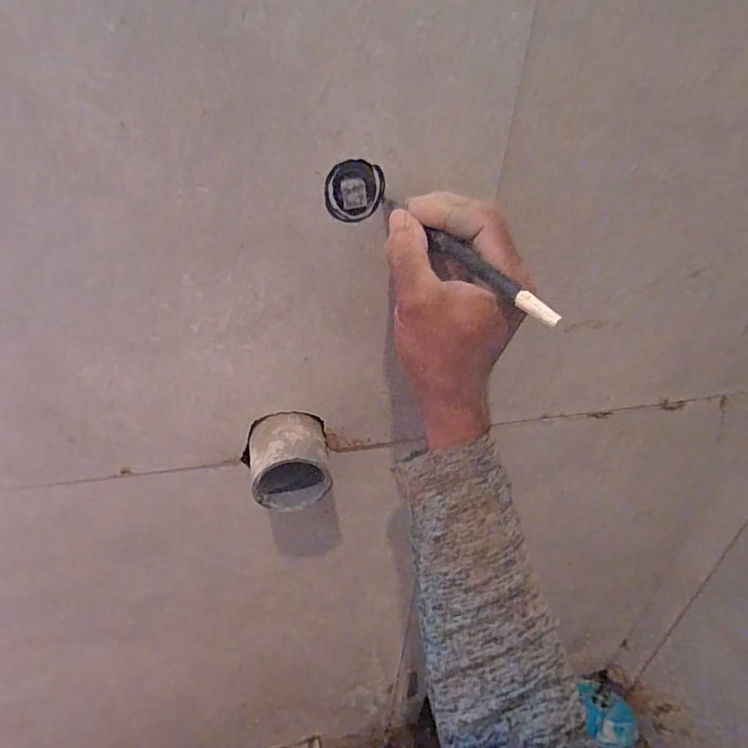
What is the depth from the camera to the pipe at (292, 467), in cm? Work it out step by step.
Edges: (287, 411), (287, 511)
True size across the line of sight ≈ 7.5 cm
Apparent size = 511 - 411 = 100 px
Focal length ≈ 500 px
Depth = focal length · true size / apparent size = 500 · 7.5 / 100 = 37.5 cm
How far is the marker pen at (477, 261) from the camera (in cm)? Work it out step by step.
Edges: (387, 199), (557, 325)
True size across the line of sight ≈ 11.6 cm
Apparent size = √((557 - 387)² + (325 - 199)²) = 212 px
Depth = focal length · true size / apparent size = 500 · 11.6 / 212 = 27.4 cm
